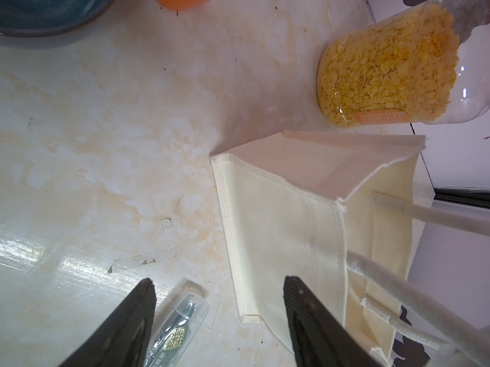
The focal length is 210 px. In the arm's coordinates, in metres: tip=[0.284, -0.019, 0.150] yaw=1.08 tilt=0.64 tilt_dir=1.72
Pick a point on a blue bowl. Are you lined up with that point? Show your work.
Blue bowl: pixel (9, 18)
Going straight down, the gripper lands at: (148, 216)
Offset right in the picture ≈ -0.089 m
Offset up in the picture ≈ 0.146 m
Picture right, in the arm's axes = (cos(yaw), sin(yaw)) = (cos(1.08), sin(1.08)) = (0.471, 0.882)
Picture up, in the arm's axes = (-sin(yaw), cos(yaw)) = (-0.882, 0.471)
Move = offset right × picture right + offset up × picture up = -0.089 × (0.471, 0.882) + 0.146 × (-0.882, 0.471) = (-0.171, -0.010) m
Goal = tip + move = (0.284, -0.019) + (-0.171, -0.010) = (0.113, -0.029) m
Length of the move = √((-0.171)² + (-0.010)²) = 0.171 m
Lined up (within 0.02 m)? 0.171 ≥ 0.02, so no
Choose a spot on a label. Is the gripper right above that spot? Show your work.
Label: pixel (383, 116)
Going straight down, the gripper lands at: (148, 216)
Offset right in the picture ≈ 0.297 m
Offset up in the picture ≈ 0.106 m
Picture right, in the arm's axes = (cos(yaw), sin(yaw)) = (cos(1.08), sin(1.08)) = (0.471, 0.882)
Picture up, in the arm's axes = (-sin(yaw), cos(yaw)) = (-0.882, 0.471)
Move = offset right × picture right + offset up × picture up = 0.297 × (0.471, 0.882) + 0.106 × (-0.882, 0.471) = (0.046, 0.312) m
Goal = tip + move = (0.284, -0.019) + (0.046, 0.312) = (0.330, 0.293) m
Length of the move = √(0.046² + 0.312²) = 0.315 m
Lined up (within 0.02 m)? 0.315 ≥ 0.02, so no
